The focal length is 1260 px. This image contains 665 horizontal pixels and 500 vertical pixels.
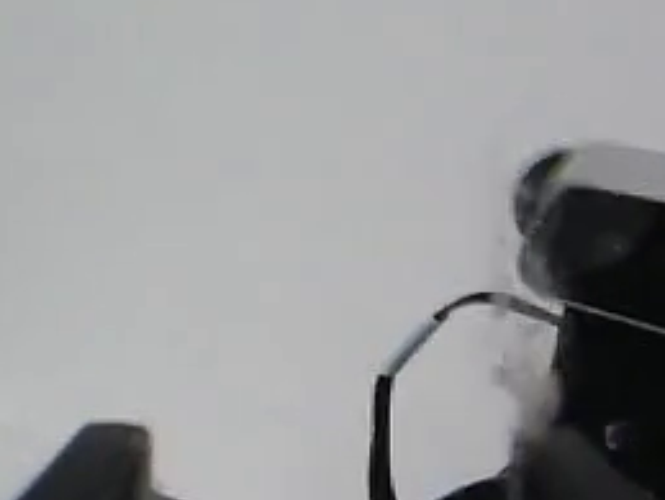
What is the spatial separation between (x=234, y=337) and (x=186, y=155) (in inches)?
4.62

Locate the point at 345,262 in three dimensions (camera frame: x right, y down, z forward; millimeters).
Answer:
(7, 7, 743)

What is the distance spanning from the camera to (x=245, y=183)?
747 millimetres

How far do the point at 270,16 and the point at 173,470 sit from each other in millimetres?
306

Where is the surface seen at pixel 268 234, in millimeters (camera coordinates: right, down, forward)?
(-38, -9, 752)

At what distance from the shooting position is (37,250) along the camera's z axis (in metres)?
0.81

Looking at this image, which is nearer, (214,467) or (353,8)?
(353,8)

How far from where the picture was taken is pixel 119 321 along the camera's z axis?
808 millimetres

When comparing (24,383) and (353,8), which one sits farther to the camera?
(24,383)

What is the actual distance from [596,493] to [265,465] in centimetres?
71.3

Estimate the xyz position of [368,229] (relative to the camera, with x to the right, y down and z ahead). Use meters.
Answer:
(0.021, -0.012, 0.731)

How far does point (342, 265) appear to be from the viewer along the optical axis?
74.4cm

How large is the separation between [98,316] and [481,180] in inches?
10.68

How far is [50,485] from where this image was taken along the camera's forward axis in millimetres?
102

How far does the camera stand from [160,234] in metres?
0.78

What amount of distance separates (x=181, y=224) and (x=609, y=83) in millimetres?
273

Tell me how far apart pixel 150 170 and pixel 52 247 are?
9.2 cm

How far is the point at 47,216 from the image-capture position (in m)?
0.80

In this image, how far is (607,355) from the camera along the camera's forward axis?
0.729 feet

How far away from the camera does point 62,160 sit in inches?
30.91
